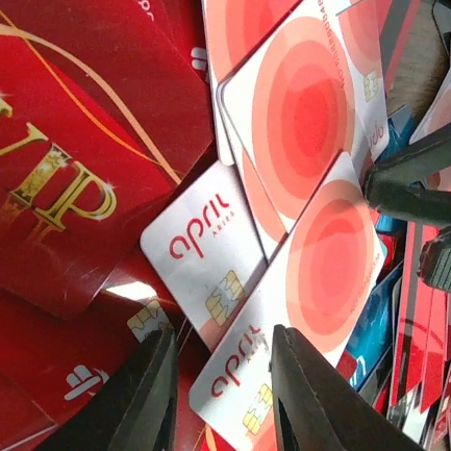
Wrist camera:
### For a vector drawn from the white card near column 201, row 245 to the red credit card near column 55, row 130 in image coordinates, does its horizontal component point right or left?
Left

### Viewed upside down, would the white card near column 201, row 245 look higher in the photo than the red credit card near column 55, row 130?
Yes

### If your gaze crosses the photo side to side and lands on the white card near column 201, row 245 later than the red credit card near column 55, row 130, which edge is it heading toward, right or left?
Right

